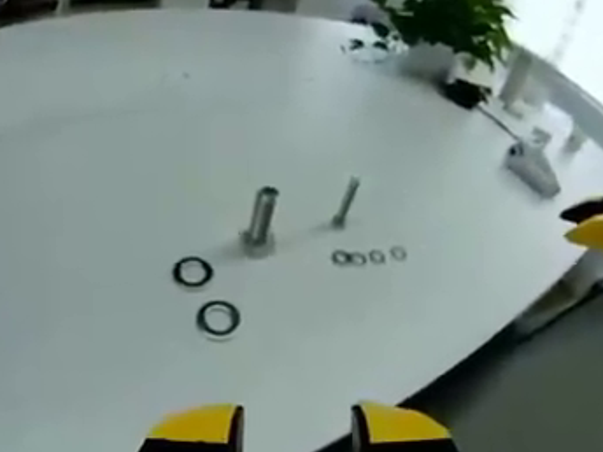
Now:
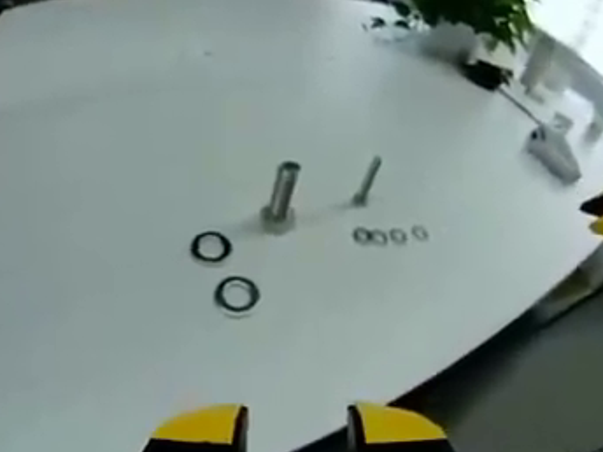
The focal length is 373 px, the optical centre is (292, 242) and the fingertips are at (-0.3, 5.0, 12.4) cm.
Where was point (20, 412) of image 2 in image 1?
[6, 431]
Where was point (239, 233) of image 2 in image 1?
[219, 258]
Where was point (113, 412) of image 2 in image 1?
[99, 431]
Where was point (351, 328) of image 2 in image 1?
[332, 348]
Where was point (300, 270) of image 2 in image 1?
[280, 293]
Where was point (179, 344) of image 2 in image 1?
[163, 366]
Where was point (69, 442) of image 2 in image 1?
out of view
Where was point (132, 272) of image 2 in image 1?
[115, 296]
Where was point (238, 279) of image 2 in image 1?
[220, 303]
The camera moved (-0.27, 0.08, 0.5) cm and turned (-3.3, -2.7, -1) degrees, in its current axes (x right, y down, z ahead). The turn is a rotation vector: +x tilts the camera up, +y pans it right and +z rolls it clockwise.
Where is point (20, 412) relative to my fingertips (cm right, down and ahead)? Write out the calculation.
In image 1: (6, 431)
Lens distortion: too large to triangulate
Depth by eye ≈ 18.5 cm
Right of the camera ≈ -18.7 cm
Down from the camera ≈ 11.7 cm
Offset = (right, down, depth) − fingertips = (-18.7, 11.7, 18.5) − (-0.3, 5.0, 12.4) = (-18.4, 6.7, 6.1) cm
Between the fingers? no
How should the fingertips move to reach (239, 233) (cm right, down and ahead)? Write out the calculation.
In image 1: (219, 258)
Lens distortion: small
Corrected for the turn = (219, 258) rotated by (3.3, 2.7, 1) degrees = (237, 235)
Shift in x = 237 − 239 = -2 px, too small to triangulate
Depth by eye ≈ 33.0 cm
Right of the camera = (x − centre x) × depth / focal length = (239 − 292) × 33.0 / 373 = -4.7 cm
Down from the camera = (y − centre y) × depth / focal length = (233 − 242) × 33.0 / 373 = -0.8 cm
Offset = (right, down, depth) − fingertips = (-4.7, -0.8, 33.0) − (-0.3, 5.0, 12.4) = (-4.4, -5.8, 20.6) cm
Between the fingers? no
